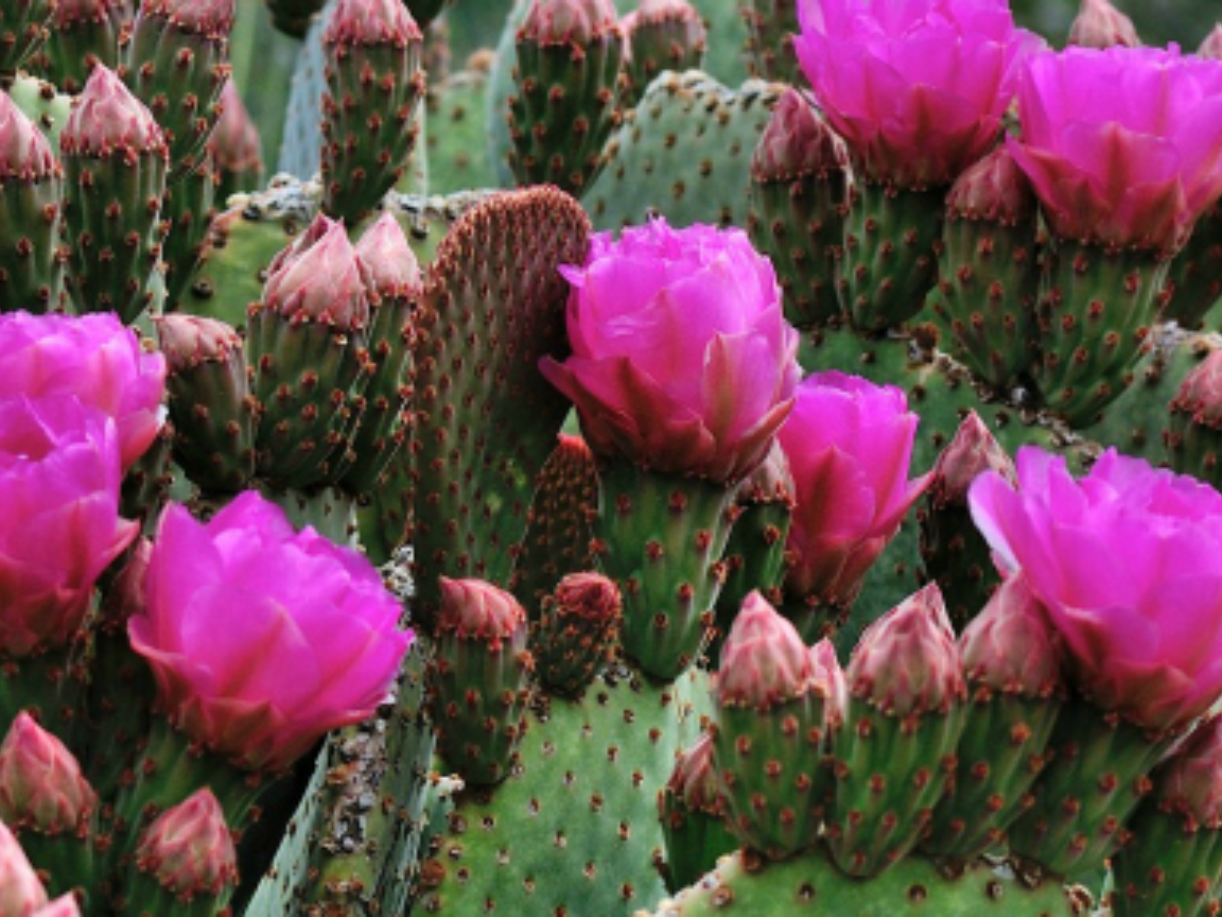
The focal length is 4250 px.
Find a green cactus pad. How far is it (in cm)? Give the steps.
Position in the image: (485, 380)
Edges: (428, 616), (529, 189)
Size in pixels = √((529 - 428)² + (616 - 189)²) = 439 px
Actual size ≈ 8.9 cm
Depth = focal length × actual size / size in pixels = 4250 × 8.9 / 439 = 86.2 cm
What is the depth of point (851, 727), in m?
0.754
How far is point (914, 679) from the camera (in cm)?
74.7
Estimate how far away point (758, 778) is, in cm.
76.1
